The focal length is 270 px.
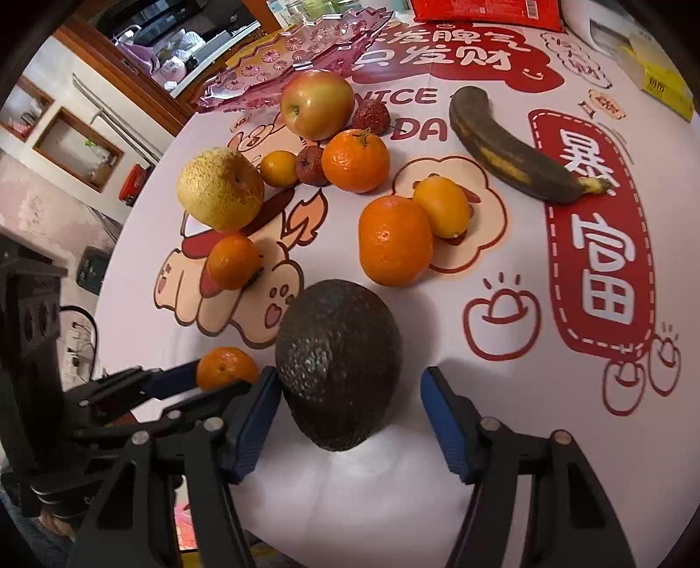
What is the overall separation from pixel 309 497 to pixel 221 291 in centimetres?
16.9

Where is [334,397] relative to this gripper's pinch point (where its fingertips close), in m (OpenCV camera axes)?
(-0.007, 0.001, -0.031)

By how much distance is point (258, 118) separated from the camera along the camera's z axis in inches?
11.04

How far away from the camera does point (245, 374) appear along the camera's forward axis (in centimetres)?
14.9

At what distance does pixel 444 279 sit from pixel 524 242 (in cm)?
5.6

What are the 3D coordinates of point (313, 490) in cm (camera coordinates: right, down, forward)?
(-2.3, 11.7, 13.3)

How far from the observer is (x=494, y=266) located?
0.441ft

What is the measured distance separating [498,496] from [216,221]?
0.705 ft

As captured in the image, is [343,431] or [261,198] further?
[261,198]

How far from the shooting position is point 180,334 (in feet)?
0.687

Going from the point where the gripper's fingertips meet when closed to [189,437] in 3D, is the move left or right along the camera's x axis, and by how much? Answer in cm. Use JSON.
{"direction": "left", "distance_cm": 5.1}

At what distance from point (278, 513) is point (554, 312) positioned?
21.3 cm

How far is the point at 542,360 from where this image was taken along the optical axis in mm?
111

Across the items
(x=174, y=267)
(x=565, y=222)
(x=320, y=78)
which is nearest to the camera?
(x=565, y=222)

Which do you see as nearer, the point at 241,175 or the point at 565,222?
the point at 565,222

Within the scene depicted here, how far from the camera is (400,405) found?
0.133 metres

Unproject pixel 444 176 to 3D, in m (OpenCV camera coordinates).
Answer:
(0.064, -0.085, 0.161)

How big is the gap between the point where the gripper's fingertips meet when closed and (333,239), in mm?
91

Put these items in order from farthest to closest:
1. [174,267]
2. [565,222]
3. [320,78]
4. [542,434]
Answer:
1. [174,267]
2. [320,78]
3. [565,222]
4. [542,434]

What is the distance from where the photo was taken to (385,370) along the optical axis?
0.346 ft

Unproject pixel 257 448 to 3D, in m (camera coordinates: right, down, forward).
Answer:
(-0.033, 0.052, 0.080)

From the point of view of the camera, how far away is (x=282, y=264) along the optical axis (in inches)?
7.30

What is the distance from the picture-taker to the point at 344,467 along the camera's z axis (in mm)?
132

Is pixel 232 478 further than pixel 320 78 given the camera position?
No

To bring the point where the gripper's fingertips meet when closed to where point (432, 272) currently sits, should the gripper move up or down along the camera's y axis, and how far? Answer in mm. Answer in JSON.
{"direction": "up", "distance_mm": 52}

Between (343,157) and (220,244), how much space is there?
10.2cm

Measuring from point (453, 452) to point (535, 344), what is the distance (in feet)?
0.261
